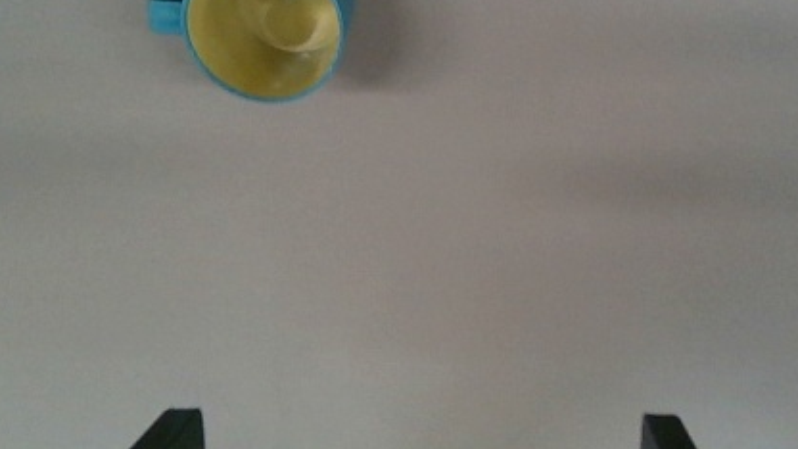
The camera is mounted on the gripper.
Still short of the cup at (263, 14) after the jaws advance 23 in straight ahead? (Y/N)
N
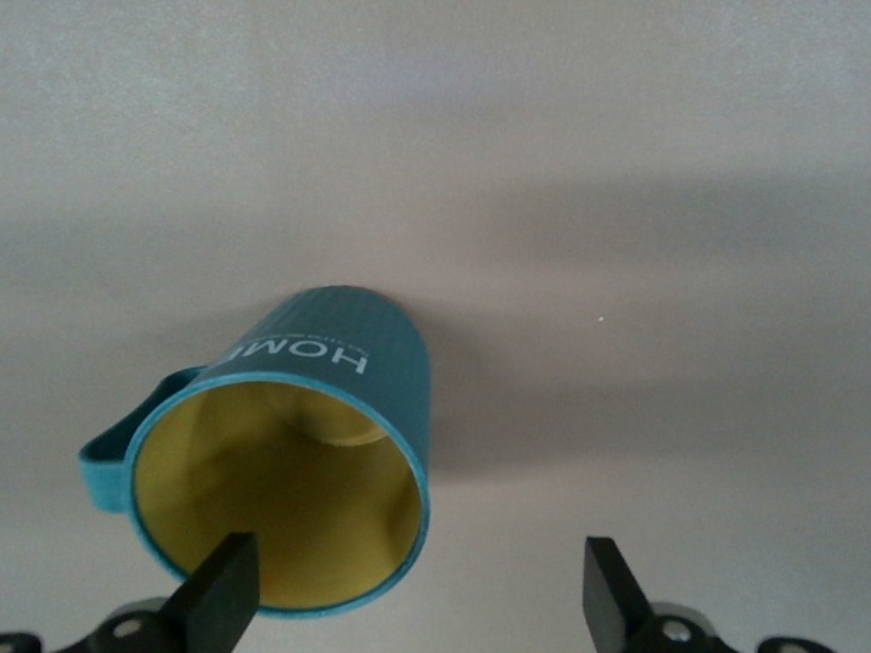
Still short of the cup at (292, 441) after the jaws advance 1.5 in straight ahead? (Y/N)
Y
